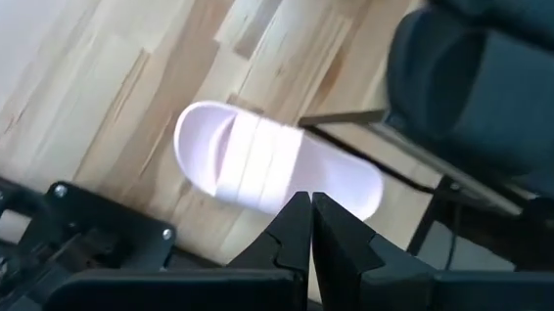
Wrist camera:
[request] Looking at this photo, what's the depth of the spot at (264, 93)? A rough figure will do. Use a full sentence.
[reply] Looking through the camera, the spot at (264, 93) is about 37 centimetres away.
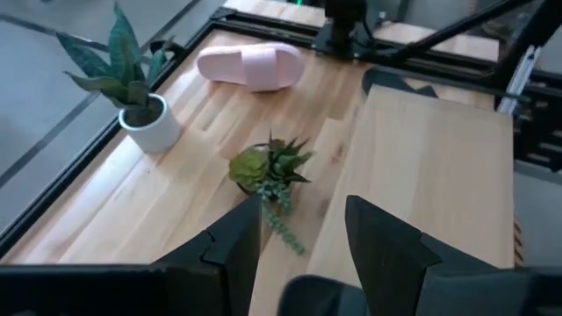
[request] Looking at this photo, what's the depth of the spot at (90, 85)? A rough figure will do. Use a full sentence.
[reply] Looking through the camera, the spot at (90, 85) is about 43 centimetres away.
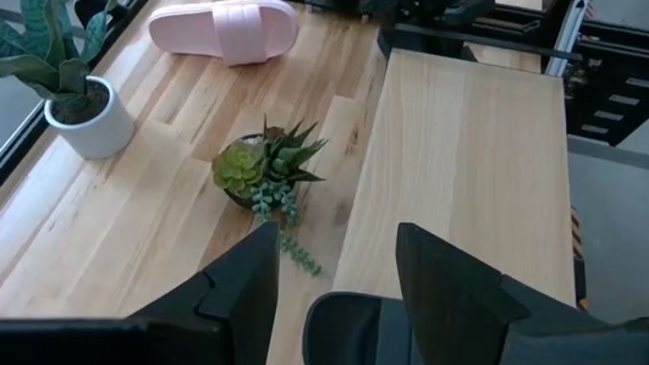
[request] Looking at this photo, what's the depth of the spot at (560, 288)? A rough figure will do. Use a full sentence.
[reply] Looking through the camera, the spot at (560, 288) is about 35 centimetres away.
